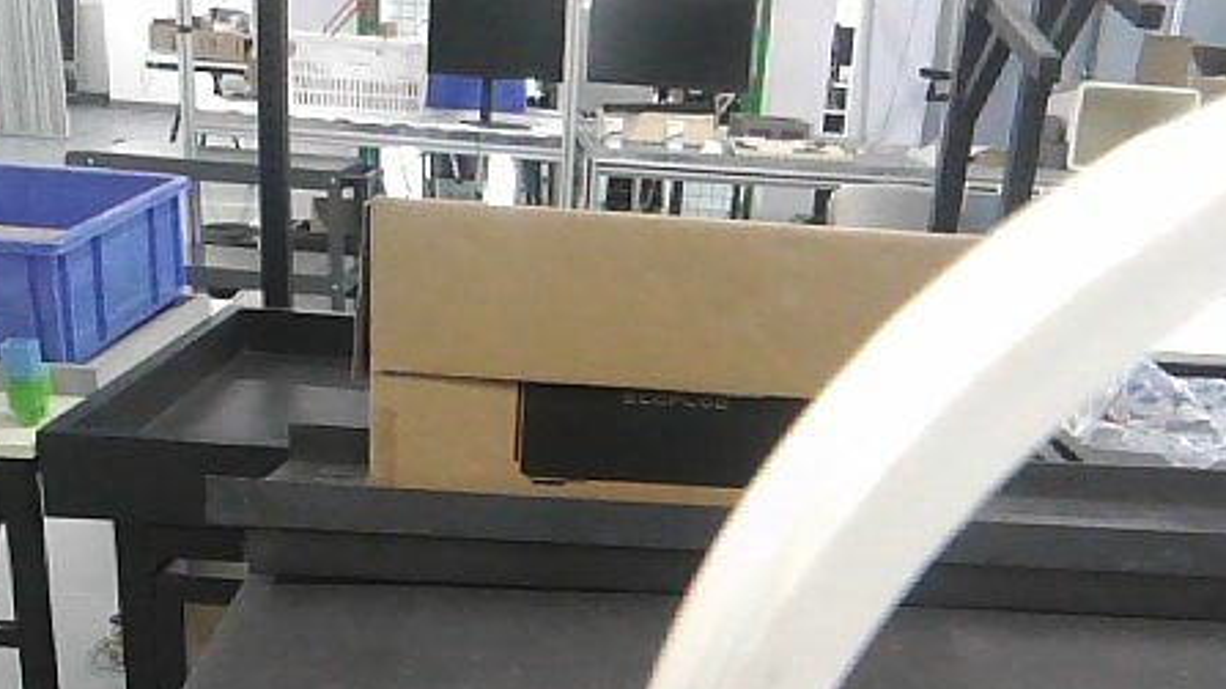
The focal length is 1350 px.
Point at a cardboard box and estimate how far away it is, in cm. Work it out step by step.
Position in the image: (585, 352)
Endpoints: (652, 497), (671, 218)
Apparent size = sqrt((671 - 652)^2 + (497 - 218)^2) = 280 px
True size ≈ 20.8 cm
Depth = focal length * true size / apparent size = 1350 * 20.8 / 280 = 100.3 cm
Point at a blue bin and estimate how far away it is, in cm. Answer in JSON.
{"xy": [47, 253], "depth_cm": 146.9}
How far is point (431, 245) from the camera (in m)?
0.964
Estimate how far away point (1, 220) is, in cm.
179.5
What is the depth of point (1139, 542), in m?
1.036
